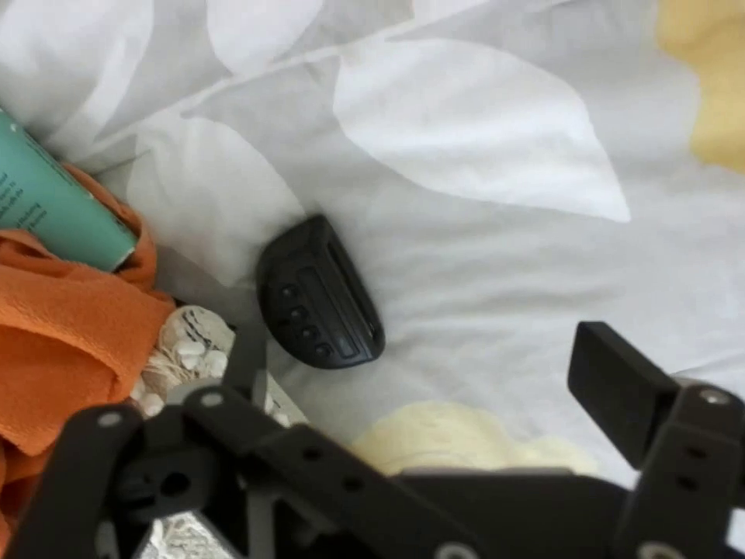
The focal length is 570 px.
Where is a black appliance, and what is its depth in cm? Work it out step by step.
Position in the image: (320, 300)
Edges: (280, 235), (346, 367)
Apparent size = √((346 - 280)² + (367 - 235)²) = 148 px
True size ≈ 9.5 cm
Depth = focal length · true size / apparent size = 570 · 9.5 / 148 = 36.6 cm
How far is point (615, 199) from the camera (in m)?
0.361
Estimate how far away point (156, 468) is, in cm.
11.0
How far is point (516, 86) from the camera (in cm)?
33.2
